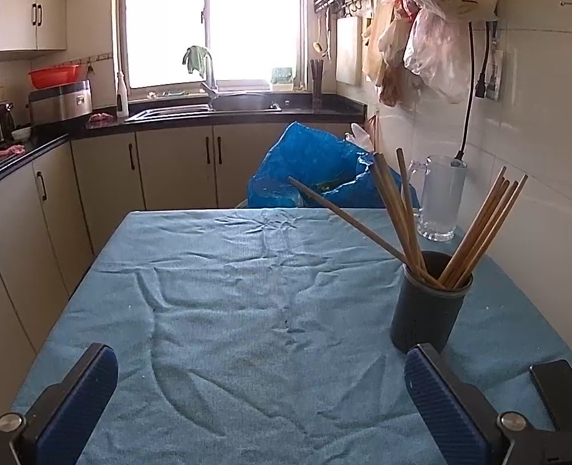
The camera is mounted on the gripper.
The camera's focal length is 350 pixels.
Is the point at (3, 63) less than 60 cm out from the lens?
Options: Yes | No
No
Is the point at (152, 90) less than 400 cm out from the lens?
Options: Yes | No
Yes
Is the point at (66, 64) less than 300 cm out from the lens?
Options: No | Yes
Yes
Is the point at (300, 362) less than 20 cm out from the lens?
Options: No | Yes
No
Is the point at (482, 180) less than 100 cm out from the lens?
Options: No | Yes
Yes
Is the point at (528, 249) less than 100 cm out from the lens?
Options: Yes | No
Yes
